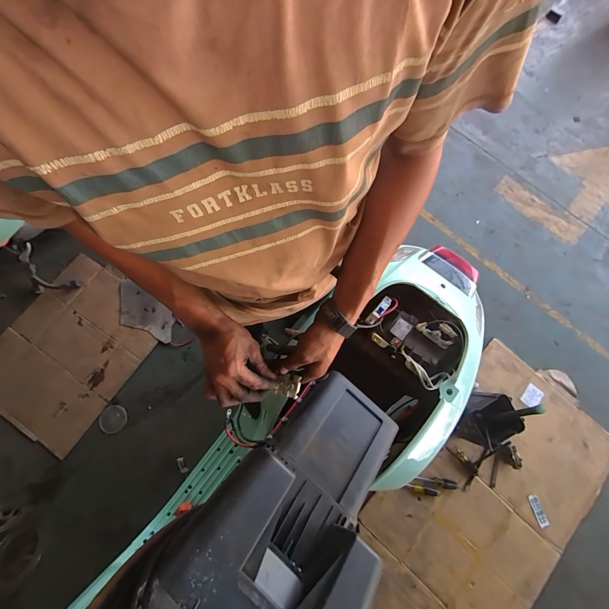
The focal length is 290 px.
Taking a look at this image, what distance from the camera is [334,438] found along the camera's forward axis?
56.0 centimetres

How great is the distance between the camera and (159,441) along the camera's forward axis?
4.267 ft

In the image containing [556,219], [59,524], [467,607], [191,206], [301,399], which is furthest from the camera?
[556,219]

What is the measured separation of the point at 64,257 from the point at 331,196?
1662 millimetres

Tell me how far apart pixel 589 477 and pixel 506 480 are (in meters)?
0.393

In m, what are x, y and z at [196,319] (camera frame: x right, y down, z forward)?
(-0.155, 0.022, 0.415)

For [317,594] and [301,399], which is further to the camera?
[301,399]

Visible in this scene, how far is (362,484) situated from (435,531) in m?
1.053

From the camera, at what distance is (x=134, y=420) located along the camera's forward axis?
131.5 cm

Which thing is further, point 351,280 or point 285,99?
point 351,280

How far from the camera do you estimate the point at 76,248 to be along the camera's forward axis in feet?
4.587

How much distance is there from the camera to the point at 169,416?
1.350 meters

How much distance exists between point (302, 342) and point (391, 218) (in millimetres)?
205

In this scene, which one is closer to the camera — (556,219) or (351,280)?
(351,280)

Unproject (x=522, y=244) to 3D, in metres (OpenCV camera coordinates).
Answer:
(1.179, -0.323, 1.562)

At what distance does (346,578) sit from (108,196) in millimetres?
507

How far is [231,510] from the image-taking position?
0.372 meters

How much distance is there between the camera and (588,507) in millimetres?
1306

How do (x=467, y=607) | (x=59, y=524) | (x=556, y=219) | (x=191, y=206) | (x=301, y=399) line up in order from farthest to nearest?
(x=556, y=219), (x=59, y=524), (x=467, y=607), (x=301, y=399), (x=191, y=206)

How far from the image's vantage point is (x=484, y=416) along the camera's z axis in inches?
47.25

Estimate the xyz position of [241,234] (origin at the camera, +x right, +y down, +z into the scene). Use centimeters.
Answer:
(-6.1, -6.7, 27.7)

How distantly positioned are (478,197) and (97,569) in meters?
2.451

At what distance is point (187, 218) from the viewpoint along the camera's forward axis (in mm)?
244
